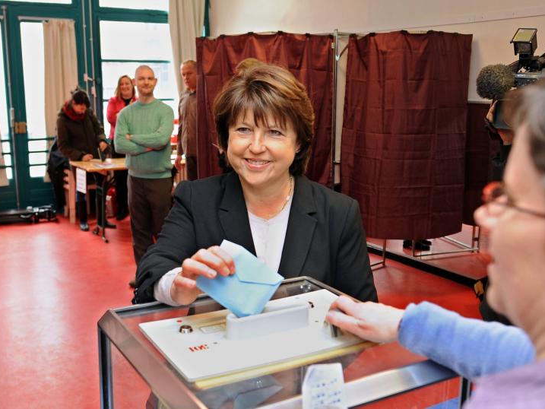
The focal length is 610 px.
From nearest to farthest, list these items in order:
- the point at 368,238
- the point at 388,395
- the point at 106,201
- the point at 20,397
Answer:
the point at 388,395 < the point at 20,397 < the point at 368,238 < the point at 106,201

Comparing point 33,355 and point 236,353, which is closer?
point 236,353

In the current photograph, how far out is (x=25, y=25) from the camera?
6993 mm

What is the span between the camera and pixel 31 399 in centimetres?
302

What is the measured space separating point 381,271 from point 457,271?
599mm

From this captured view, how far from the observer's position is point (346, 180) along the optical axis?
4631 millimetres

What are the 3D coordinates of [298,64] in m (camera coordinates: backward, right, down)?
(-4.54, 0.19, -1.04)

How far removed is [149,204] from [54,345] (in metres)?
1.42

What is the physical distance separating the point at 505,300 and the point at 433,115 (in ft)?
12.6

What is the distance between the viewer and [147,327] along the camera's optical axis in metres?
1.15

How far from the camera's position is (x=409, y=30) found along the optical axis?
5059 millimetres

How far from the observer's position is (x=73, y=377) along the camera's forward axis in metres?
3.24

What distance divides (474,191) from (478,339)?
390 cm

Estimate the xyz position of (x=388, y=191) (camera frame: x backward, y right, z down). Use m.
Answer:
(-4.34, 0.82, -0.09)

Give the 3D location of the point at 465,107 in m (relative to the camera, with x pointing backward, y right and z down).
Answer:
(-4.46, 1.40, -0.70)

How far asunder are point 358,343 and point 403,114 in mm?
3379

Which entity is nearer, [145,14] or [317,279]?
[317,279]

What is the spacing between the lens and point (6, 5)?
685cm

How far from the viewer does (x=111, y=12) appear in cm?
759

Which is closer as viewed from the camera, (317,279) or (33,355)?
(317,279)

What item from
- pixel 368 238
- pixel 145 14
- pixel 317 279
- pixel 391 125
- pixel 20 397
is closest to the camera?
pixel 317 279

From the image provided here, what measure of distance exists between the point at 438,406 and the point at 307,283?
420 mm

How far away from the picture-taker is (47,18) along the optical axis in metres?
7.09
